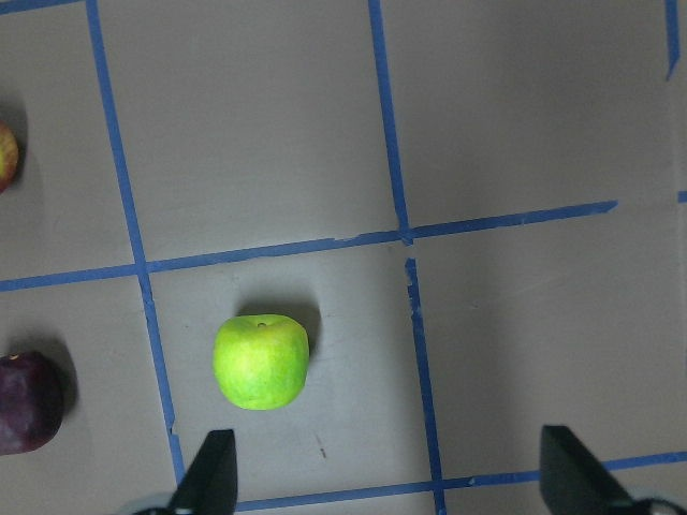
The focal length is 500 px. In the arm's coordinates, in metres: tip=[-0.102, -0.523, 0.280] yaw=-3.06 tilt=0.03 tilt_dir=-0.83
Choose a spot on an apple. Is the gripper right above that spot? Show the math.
Apple: pixel (261, 356)
Spot straight below the gripper: (369, 296)
Gap right in the image ≈ -0.084 m
Gap up in the image ≈ -0.034 m
Image right, in the arm's axes = (cos(yaw), sin(yaw)) = (cos(-3.06), sin(-3.06)) = (-0.997, -0.082)
Image up, in the arm's axes = (-sin(yaw), cos(yaw)) = (0.082, -0.997)
Move = gap right · image right + gap up · image up = -0.084 · (-0.997, -0.082) + (-0.034) · (0.082, -0.997) = (0.081, 0.041) m
New position = tip + move = (-0.102, -0.523) + (0.081, 0.041) = (-0.021, -0.482) m
Length of the move = √(0.081² + 0.041²) = 0.091 m
Lined up (within 0.02 m)? 0.091 ≥ 0.02, so no
